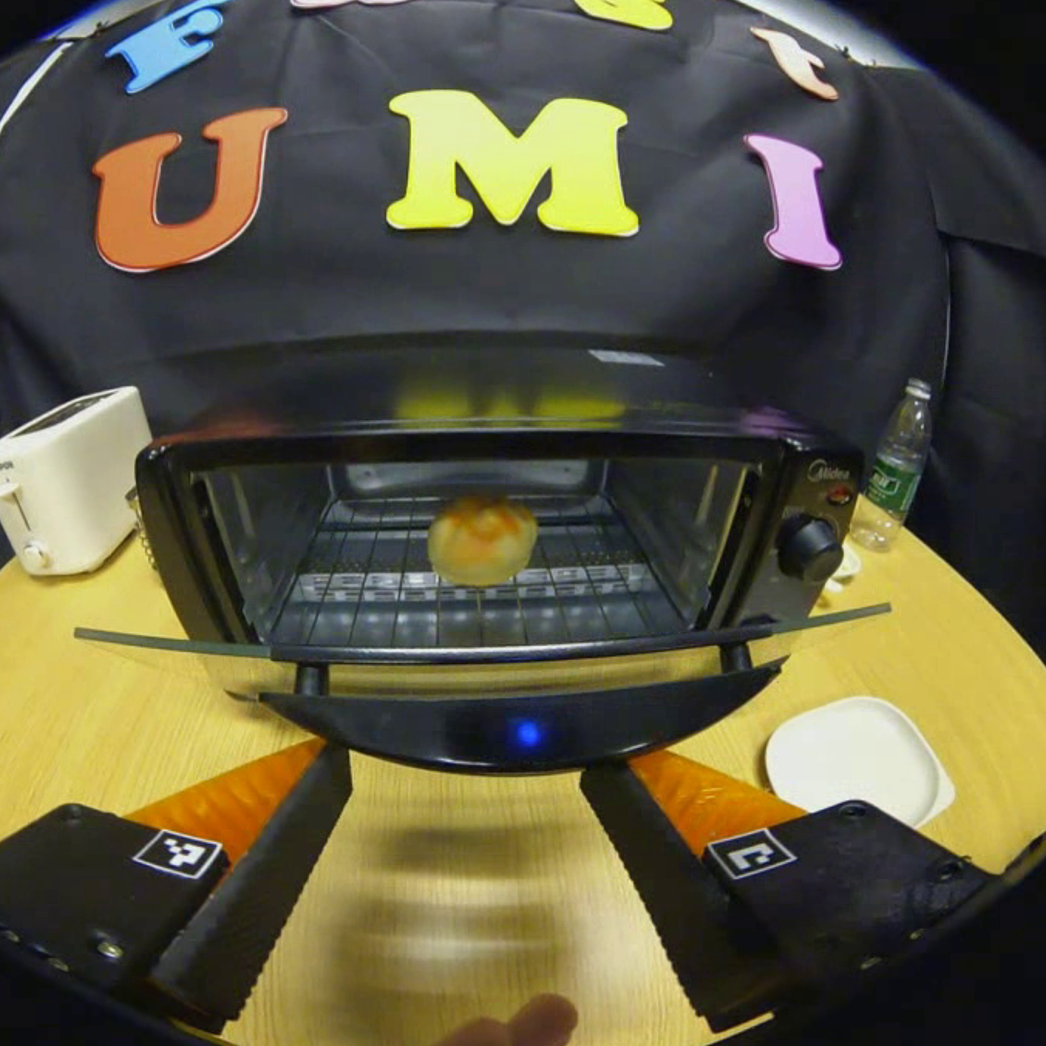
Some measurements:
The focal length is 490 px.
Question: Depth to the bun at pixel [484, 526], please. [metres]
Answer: 0.269 m

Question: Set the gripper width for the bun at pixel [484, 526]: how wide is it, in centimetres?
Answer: 6.1 cm

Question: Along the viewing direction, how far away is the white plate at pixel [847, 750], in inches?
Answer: 8.1 in

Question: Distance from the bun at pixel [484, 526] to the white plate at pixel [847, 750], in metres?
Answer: 0.276 m

